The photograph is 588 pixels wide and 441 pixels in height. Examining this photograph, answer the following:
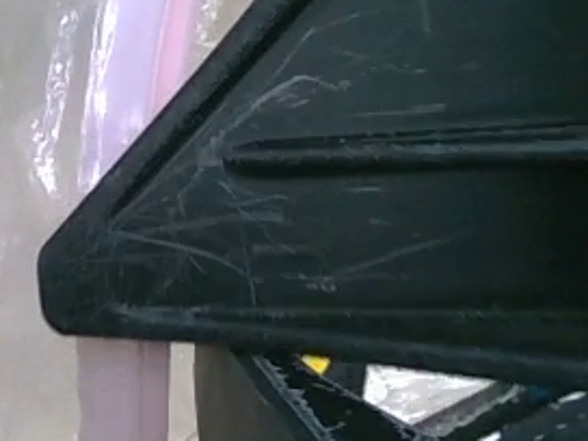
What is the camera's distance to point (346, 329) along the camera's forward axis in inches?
4.26

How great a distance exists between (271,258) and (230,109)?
1.9 cm

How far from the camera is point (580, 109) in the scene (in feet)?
0.329

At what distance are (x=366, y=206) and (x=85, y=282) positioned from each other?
3.9 centimetres

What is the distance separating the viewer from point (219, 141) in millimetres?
115

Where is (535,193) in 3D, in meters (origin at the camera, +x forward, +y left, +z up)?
(0.102, -0.023, 0.003)

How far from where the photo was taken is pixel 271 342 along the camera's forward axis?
0.113m

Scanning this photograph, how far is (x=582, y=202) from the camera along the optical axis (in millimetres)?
101

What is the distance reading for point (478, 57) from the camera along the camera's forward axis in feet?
0.343

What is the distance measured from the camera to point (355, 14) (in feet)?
0.359

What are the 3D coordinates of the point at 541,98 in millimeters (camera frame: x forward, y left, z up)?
(102, -24, 12)

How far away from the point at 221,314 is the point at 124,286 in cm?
1.4

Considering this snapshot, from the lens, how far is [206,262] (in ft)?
0.378

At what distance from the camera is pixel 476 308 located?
4.07 inches

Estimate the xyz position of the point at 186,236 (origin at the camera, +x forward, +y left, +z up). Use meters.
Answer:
(0.116, 0.013, -0.002)
